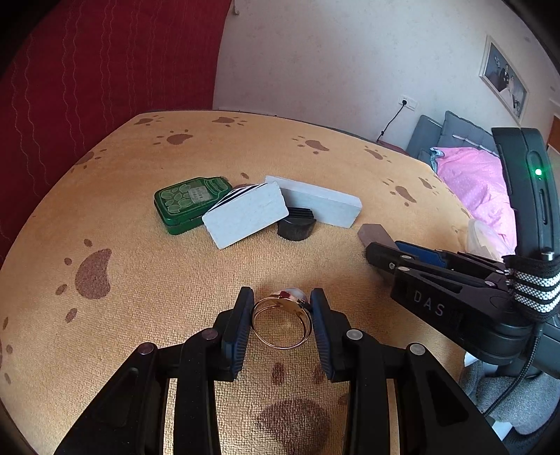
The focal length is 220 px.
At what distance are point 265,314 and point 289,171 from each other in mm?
182

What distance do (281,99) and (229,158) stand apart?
1.31m

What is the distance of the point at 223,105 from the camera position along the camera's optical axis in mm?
1258

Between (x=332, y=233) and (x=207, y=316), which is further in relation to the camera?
(x=332, y=233)

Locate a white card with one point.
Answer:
(245, 219)

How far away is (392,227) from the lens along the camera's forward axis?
0.22 m

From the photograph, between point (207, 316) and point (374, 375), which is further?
point (207, 316)

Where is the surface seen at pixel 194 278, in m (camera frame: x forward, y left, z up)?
(0.134, 0.057, -0.027)

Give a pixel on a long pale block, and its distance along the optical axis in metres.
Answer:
(321, 203), 0.183 metres

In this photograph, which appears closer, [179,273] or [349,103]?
[179,273]

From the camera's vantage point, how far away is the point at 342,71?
108.9cm

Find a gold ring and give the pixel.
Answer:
[280, 326]

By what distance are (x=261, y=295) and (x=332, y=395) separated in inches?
3.12

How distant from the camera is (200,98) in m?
0.88

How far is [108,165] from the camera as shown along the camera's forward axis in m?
0.20

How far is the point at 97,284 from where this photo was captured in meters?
0.11

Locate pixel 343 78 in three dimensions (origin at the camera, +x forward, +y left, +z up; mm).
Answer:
(1131, -433, 1083)

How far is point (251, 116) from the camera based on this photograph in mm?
389

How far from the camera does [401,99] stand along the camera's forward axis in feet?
3.91

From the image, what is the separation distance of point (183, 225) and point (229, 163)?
4.67 inches
